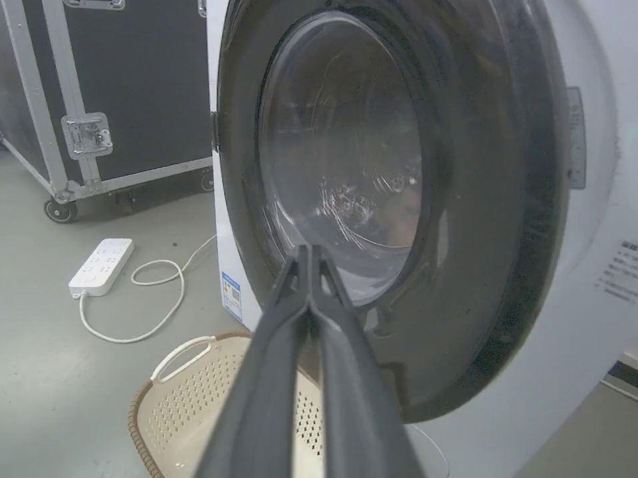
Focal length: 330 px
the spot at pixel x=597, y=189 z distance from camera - 10.1 inches
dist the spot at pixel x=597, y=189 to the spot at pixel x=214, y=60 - 19.9 inches
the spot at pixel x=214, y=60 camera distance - 19.4 inches
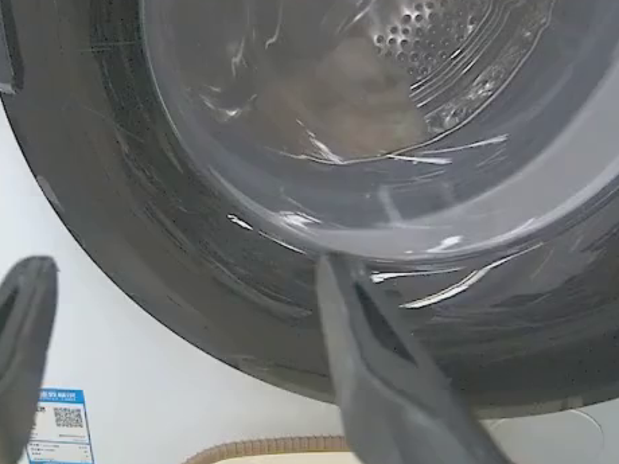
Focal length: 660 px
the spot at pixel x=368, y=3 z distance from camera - 17.6 inches
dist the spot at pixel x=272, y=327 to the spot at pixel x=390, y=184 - 5.4 inches
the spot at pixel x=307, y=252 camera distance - 18.8 inches
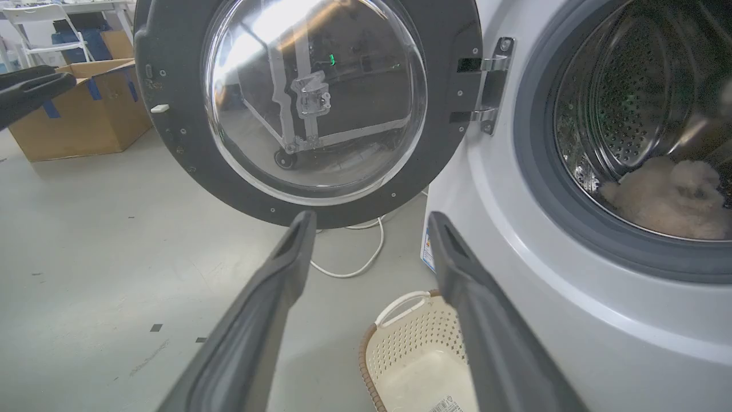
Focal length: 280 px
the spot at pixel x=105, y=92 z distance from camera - 53.2 inches
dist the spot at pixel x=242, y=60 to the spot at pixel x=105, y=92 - 63.7 inches
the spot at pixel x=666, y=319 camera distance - 11.9 inches
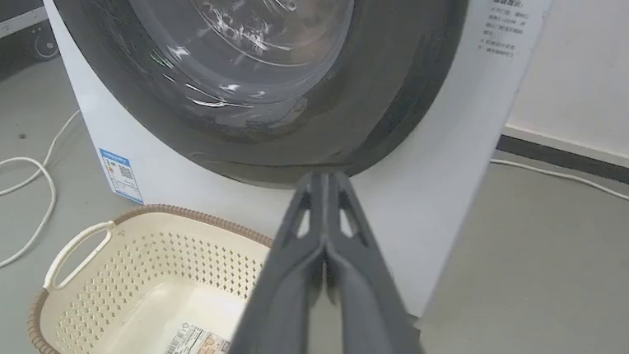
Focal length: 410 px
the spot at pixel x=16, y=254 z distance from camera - 27.2 inches
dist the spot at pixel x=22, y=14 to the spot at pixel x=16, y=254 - 30.1 inches
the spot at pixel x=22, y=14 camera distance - 42.5 inches
